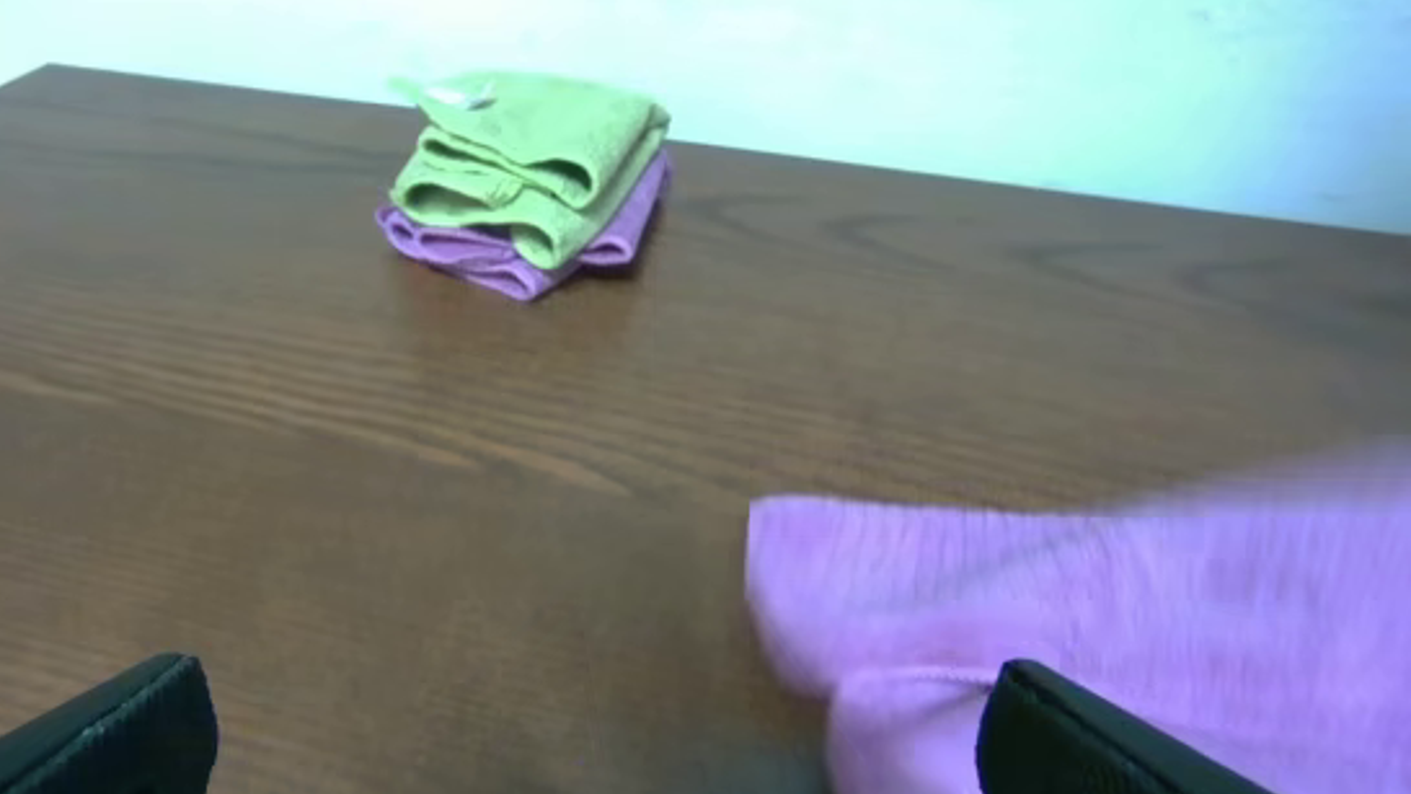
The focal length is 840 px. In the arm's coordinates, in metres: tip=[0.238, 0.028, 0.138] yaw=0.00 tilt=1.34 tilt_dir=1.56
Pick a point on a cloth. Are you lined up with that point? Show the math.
Cloth: pixel (1208, 598)
Going straight down, the gripper lands: below the image
Gap right in the image ≈ 0.221 m
Gap up in the image ≈ 0.128 m
Image right, in the arm's axes = (cos(yaw), sin(yaw)) = (cos(0.00), sin(0.00)) = (1.000, 0.000)
Image up, in the arm's axes = (-sin(yaw), cos(yaw)) = (0.000, 1.000)
Move = gap right · image right + gap up · image up = 0.221 · (1.000, 0.000) + 0.128 · (0.000, 1.000) = (0.221, 0.128) m
Target = tip + move = (0.238, 0.028) + (0.221, 0.128) = (0.459, 0.156) m
Distance to move = √(0.221² + 0.128²) = 0.255 m
Lined up (within 0.02 m)? 0.255 ≥ 0.02, so no
